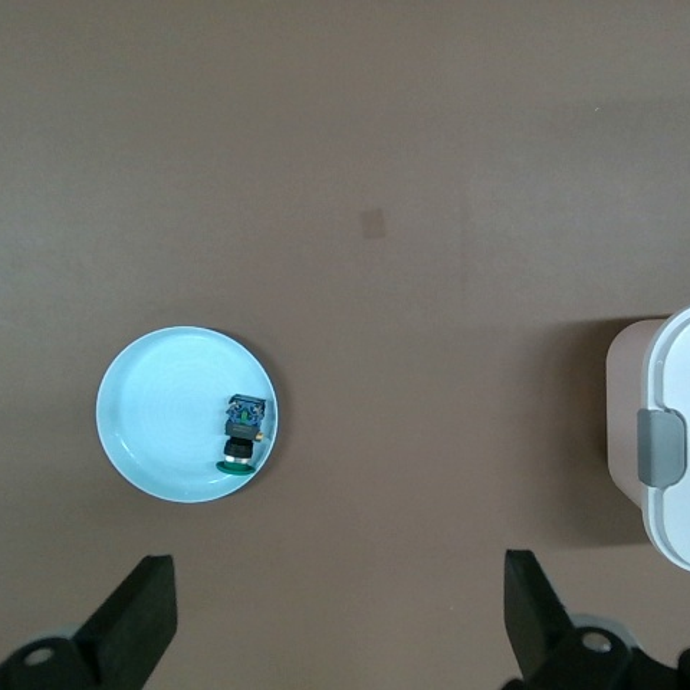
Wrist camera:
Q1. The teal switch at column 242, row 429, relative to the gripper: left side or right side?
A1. Left

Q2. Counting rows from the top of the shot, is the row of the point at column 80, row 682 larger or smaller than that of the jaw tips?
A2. Larger

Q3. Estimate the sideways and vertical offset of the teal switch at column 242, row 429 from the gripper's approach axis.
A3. 0.128 m to the left, then 0.051 m down

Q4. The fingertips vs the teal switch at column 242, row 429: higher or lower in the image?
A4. Lower

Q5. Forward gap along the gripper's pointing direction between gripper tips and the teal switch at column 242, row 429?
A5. About 0.394 m

